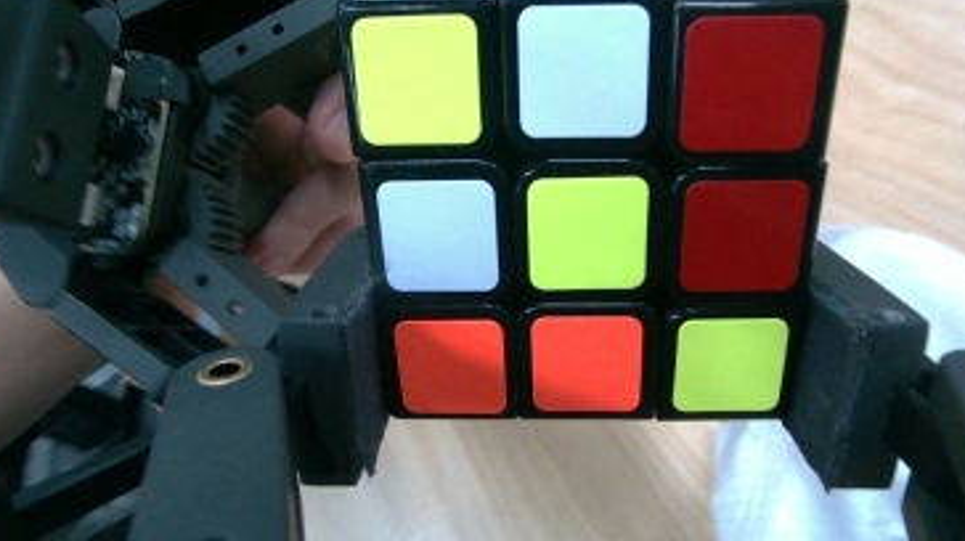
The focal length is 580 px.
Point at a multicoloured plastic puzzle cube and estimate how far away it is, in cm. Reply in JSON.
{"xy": [592, 118], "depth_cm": 7.0}
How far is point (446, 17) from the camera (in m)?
0.067
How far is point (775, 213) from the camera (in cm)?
7.4
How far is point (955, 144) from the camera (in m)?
0.211
